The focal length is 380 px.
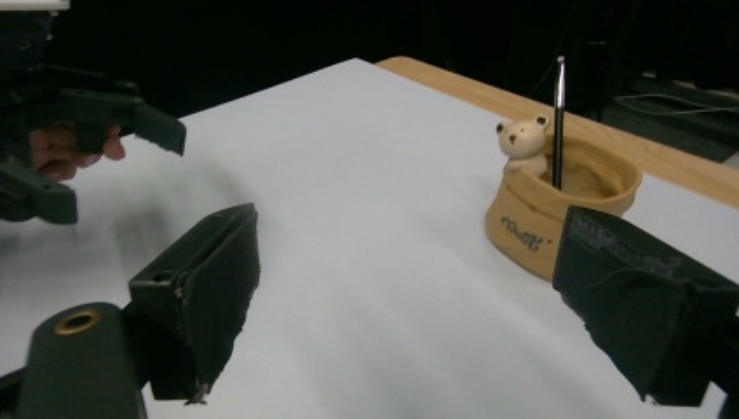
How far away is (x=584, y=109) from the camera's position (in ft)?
5.120

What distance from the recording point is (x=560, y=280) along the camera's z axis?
0.304 feet

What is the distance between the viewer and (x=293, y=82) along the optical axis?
0.569 metres

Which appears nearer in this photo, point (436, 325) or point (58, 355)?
point (58, 355)

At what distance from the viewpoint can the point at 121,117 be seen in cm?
26.4

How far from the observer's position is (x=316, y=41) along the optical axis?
118.3 cm

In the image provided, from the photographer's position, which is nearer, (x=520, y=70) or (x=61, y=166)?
(x=61, y=166)

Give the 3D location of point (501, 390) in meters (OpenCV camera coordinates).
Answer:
(0.075, 0.101, 0.213)

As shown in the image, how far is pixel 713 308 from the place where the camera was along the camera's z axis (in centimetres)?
6.1

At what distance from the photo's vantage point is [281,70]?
1135 mm

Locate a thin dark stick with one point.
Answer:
(560,117)

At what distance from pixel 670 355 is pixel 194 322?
0.271ft

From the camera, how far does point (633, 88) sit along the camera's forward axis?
1739 millimetres

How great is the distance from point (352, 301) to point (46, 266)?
0.268 metres

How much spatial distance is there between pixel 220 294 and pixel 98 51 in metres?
0.967

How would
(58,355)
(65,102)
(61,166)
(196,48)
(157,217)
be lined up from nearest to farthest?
1. (58,355)
2. (65,102)
3. (61,166)
4. (157,217)
5. (196,48)

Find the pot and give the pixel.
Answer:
(560,210)

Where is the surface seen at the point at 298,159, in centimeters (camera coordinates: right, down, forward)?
(-7.5, -5.5, 41.0)

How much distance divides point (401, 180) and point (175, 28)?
0.808 m
